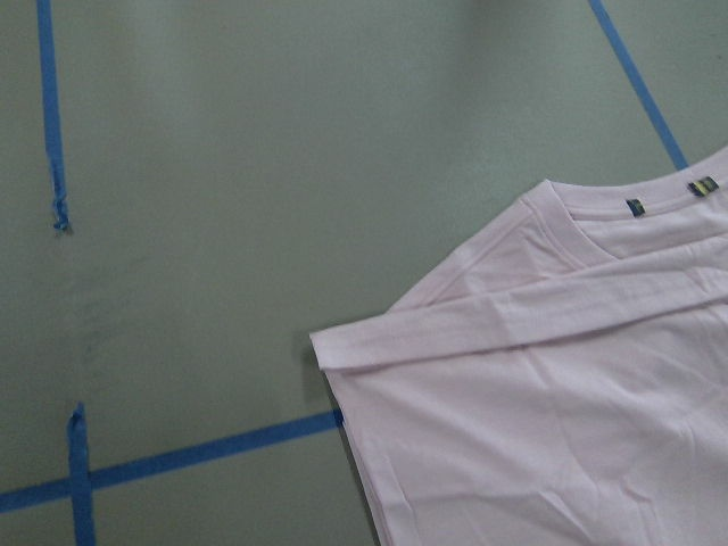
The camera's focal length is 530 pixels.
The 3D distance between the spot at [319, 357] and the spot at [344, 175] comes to 118 millimeters.
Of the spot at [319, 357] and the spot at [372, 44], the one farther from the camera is the spot at [372, 44].
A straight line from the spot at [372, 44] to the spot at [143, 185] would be 186 millimeters long.
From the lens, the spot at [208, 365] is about 294 millimeters away.
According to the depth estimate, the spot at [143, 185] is 330 millimeters from the camera.
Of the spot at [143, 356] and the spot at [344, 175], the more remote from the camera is the spot at [344, 175].
